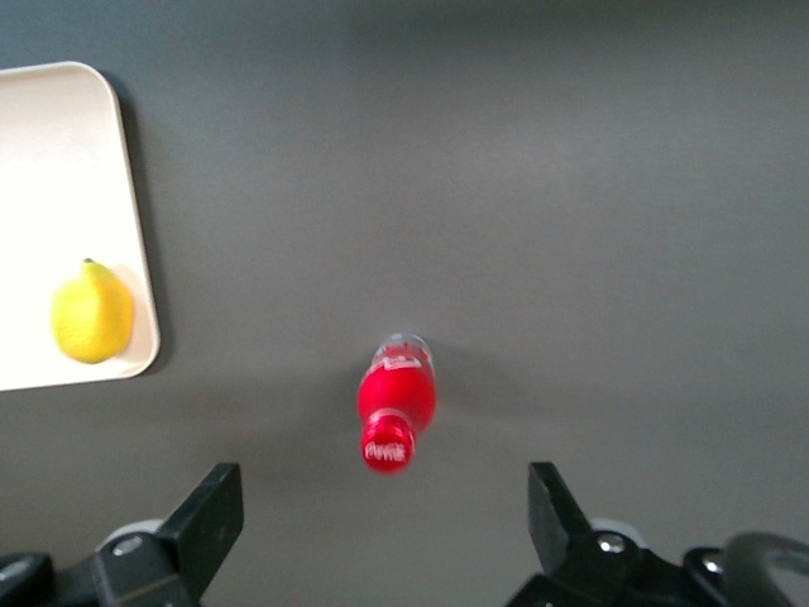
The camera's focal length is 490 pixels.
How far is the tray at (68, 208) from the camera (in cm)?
41.0
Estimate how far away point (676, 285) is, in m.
0.400
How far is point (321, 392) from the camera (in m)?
0.419
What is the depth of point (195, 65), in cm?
39.3
